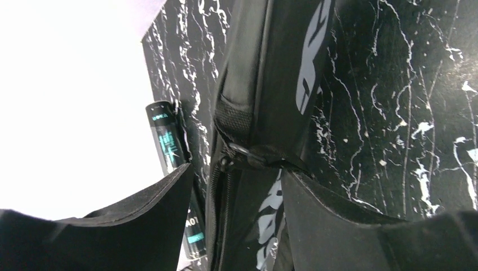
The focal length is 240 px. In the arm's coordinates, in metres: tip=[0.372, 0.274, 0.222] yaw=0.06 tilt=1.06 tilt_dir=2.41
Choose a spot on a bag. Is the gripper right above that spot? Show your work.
Bag: pixel (281, 42)
Spot straight below the gripper: (236, 170)
Offset right in the picture: about 0.014 m
Offset up in the picture: about 0.074 m
Picture right, in the arm's axes = (cos(yaw), sin(yaw)) = (cos(0.06), sin(0.06)) = (0.998, 0.060)
Picture up, in the arm's axes = (-sin(yaw), cos(yaw)) = (-0.060, 0.998)
Move = offset right * picture right + offset up * picture up = 0.014 * (0.998, 0.060) + 0.074 * (-0.060, 0.998) = (0.010, 0.075) m
Target = tip + move = (0.372, 0.274) + (0.010, 0.075) = (0.382, 0.349) m
Distance to move = sqrt(0.010^2 + 0.075^2) = 0.076 m
Lined up (within 0.02 m)? 0.076 >= 0.02, so no
